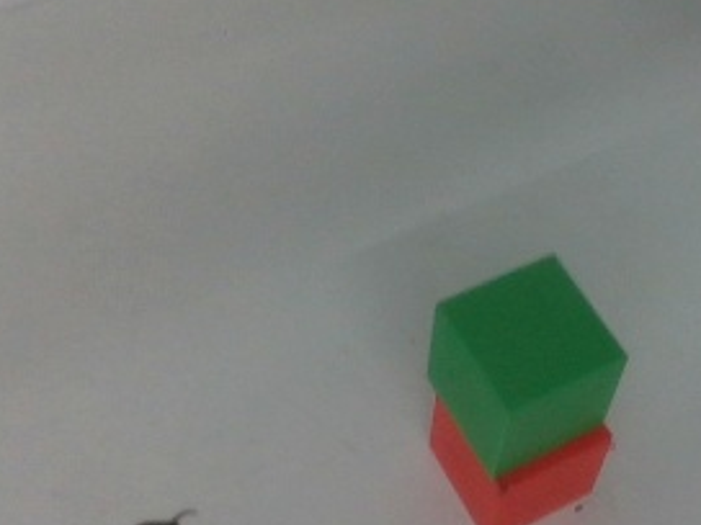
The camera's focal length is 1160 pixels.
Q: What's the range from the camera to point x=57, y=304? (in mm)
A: Roughly 526 millimeters.
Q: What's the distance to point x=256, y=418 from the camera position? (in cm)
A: The camera is 49.0 centimeters from point x=256, y=418.
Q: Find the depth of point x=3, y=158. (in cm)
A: 57.6 centimeters.
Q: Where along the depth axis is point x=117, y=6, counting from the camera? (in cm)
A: Point x=117, y=6 sits about 63.8 centimeters away.
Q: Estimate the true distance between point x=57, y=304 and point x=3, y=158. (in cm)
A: The distance is about 9.0 centimeters.
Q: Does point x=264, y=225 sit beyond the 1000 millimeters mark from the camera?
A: No
